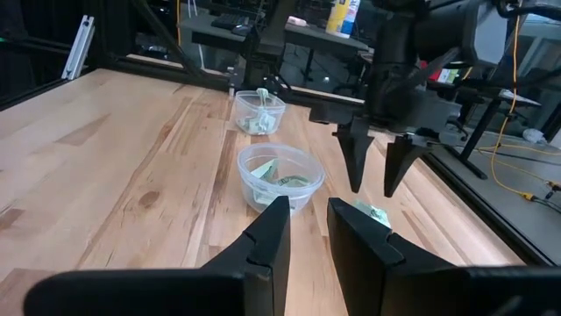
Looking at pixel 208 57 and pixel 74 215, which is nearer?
pixel 74 215

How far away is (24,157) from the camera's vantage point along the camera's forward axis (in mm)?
338

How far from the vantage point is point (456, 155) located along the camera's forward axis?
2.985m

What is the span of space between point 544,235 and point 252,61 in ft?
8.117

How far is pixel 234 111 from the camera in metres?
0.612

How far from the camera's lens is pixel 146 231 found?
282 mm

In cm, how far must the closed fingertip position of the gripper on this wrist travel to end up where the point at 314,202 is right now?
28.2

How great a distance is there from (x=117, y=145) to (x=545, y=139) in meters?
4.704

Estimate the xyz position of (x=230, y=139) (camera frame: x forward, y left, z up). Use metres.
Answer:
(0.498, 0.091, 0.036)

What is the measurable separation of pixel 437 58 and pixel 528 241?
0.306 m

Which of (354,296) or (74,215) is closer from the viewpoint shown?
(354,296)

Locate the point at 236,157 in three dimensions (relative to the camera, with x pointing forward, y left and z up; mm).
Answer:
(447, 74, 3)

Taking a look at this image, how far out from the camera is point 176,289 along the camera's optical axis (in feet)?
0.118

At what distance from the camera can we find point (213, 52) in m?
1.261

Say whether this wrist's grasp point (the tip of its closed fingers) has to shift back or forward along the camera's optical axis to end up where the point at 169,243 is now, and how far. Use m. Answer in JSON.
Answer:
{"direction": "forward", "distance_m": 0.166}

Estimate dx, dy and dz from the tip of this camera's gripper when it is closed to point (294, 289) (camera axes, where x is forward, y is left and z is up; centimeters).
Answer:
(15.2, 0.1, -10.0)

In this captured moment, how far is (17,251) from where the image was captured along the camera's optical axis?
0.769ft

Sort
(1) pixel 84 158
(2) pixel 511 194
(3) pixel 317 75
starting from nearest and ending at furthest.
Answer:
(1) pixel 84 158 < (2) pixel 511 194 < (3) pixel 317 75

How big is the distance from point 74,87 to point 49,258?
440 millimetres

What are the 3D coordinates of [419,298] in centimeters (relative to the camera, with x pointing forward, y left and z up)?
(4.7, -2.3, -2.3)

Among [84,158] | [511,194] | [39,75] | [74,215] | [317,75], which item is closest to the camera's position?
[74,215]

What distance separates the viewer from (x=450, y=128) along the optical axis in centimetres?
33.7

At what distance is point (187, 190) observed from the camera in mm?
352

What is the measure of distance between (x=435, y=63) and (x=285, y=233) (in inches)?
10.53

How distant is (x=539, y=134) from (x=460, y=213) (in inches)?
168.35

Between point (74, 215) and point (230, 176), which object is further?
point (230, 176)

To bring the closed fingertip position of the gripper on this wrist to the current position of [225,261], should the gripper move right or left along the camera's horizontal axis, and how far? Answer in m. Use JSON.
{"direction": "left", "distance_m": 0.023}
